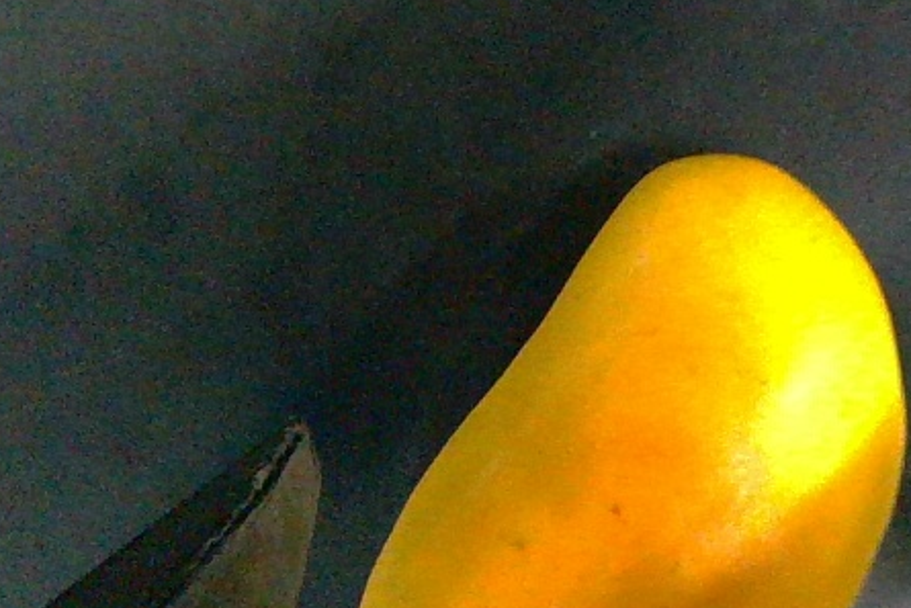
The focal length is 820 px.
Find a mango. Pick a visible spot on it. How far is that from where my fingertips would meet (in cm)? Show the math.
Where the fingertips would meet: pixel (627, 438), depth ≈ 10.0 cm
Mango: pixel (633, 551), depth ≈ 9.5 cm
Ahead = object depth - fingertip depth = 9.5 - 10.0 = -0.5 cm
Right of the fingertips ≈ 0.0 cm
Down from the fingertips ≈ 1.2 cm
Straight-line distance = √(ahead² + right² + down²) = √((-0.5)² + 0.0² + 1.2²) = 1.3 cm
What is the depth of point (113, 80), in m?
0.18
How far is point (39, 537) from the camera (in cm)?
17.2
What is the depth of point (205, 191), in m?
0.17
